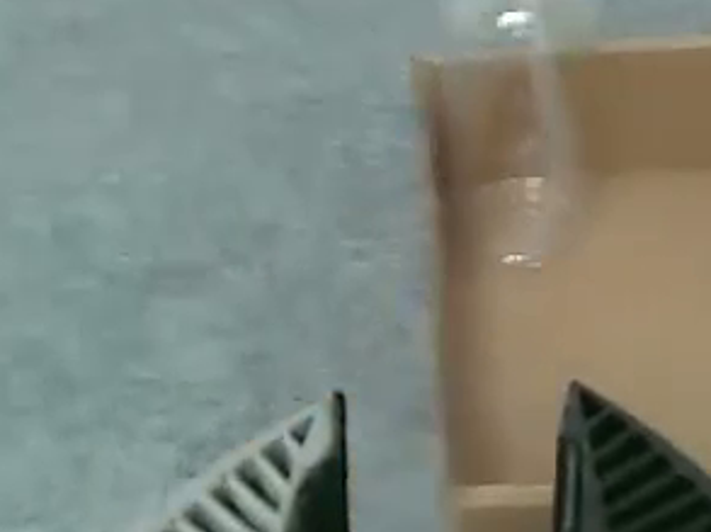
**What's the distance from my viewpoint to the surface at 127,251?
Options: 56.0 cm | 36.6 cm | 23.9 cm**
36.6 cm

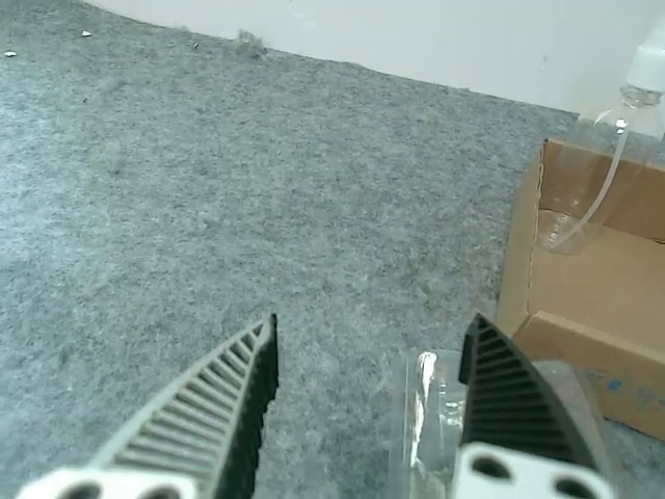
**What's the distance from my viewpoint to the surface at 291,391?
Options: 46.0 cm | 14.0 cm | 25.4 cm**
25.4 cm

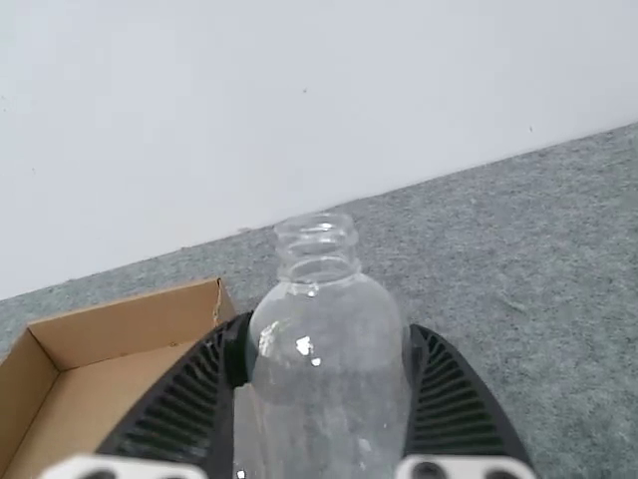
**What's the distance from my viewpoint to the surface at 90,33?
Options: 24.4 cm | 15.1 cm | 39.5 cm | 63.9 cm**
39.5 cm

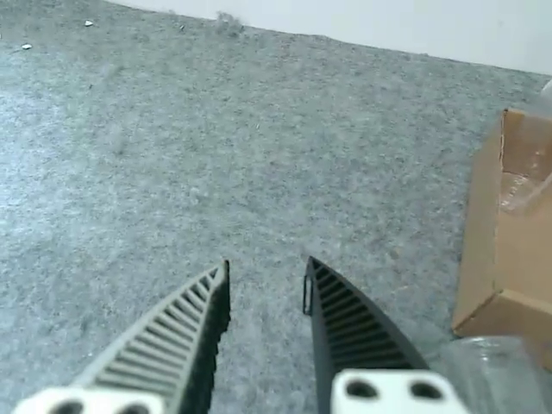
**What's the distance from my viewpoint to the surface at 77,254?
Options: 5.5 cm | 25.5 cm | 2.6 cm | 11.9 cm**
25.5 cm

